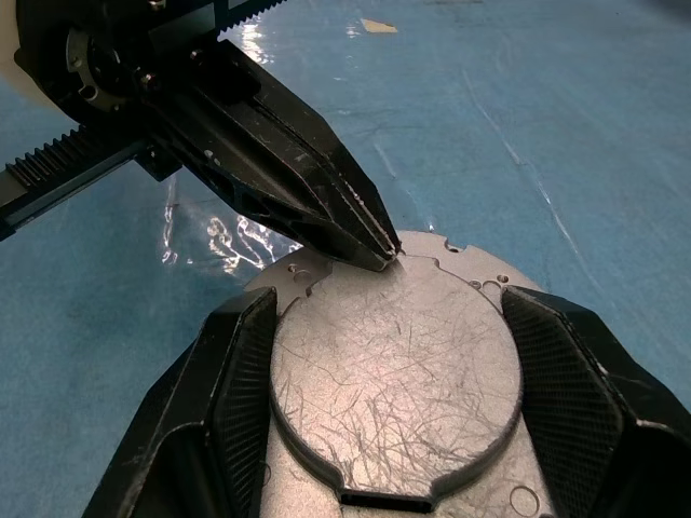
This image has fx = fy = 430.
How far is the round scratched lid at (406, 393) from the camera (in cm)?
8.6
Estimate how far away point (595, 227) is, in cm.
19.2
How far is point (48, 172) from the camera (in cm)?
10.7
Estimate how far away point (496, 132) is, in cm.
23.8
